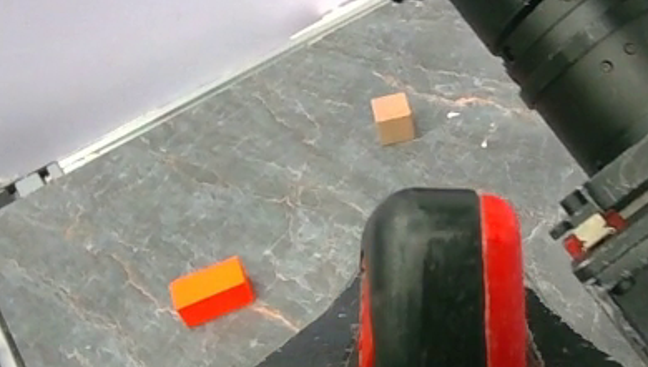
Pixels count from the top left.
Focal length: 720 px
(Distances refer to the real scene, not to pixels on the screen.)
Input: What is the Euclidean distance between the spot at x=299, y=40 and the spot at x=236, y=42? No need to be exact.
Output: 0.07 meters.
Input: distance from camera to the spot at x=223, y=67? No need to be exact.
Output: 0.81 meters.
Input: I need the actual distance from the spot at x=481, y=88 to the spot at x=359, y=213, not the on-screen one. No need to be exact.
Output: 0.17 meters.
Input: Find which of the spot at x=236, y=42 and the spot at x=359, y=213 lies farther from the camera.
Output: The spot at x=236, y=42.
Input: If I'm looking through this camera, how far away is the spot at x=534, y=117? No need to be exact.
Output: 0.60 meters.
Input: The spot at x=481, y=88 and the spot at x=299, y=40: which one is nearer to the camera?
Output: The spot at x=481, y=88.
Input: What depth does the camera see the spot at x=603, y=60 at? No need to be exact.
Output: 0.21 meters.
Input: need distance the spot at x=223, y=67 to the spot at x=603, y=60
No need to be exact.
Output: 0.64 meters.
